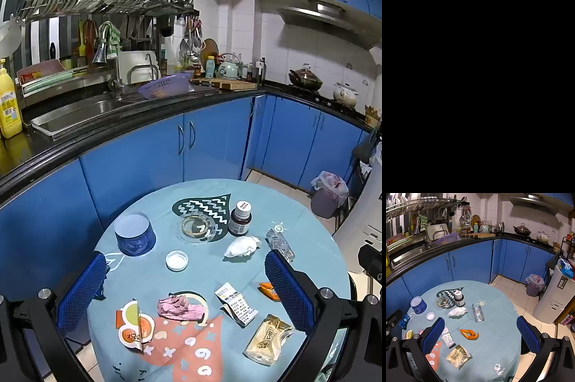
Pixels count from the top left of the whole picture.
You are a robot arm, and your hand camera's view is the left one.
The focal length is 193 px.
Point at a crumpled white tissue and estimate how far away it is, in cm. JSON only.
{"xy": [243, 246], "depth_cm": 33.5}
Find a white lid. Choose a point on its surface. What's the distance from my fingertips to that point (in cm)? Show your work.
Where the fingertips would meet: pixel (185, 250), depth ~ 13.1 cm
White lid: pixel (177, 260), depth ~ 34.7 cm
Ahead = object depth - fingertip depth = 34.7 - 13.1 = 21.6 cm
Right of the fingertips ~ -1.6 cm
Down from the fingertips ~ 7.7 cm
Distance = sqrt(ahead**2 + right**2 + down**2) = sqrt(21.6**2 + (-1.6)**2 + 7.7**2) = 23.0 cm
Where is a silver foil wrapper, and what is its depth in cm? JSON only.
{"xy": [280, 244], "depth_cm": 37.2}
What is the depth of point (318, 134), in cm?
117.0
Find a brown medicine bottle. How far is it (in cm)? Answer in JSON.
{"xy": [241, 218], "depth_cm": 37.0}
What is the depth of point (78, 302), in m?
0.069
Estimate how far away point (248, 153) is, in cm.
141.3
